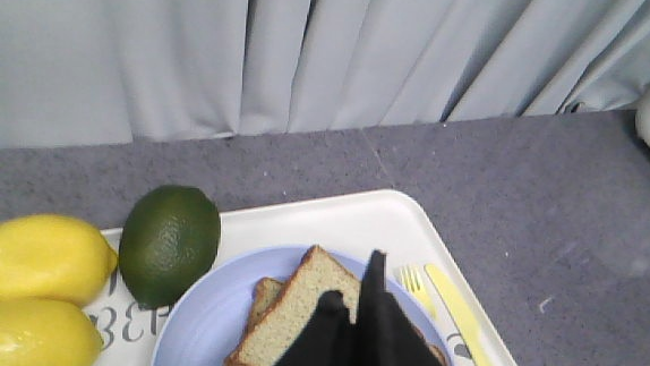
Q: Scanning the photo from right to left, which object comes up first: the lime at (172, 229) or the yellow lemon at (59, 257)?
(1) the lime
(2) the yellow lemon
A: (1)
Q: Seen from the camera, in which direction would pushing the lime at (172, 229) sideways never bring it nearer to the yellow lemon at (59, 257): left or right?
(1) left
(2) right
A: (2)
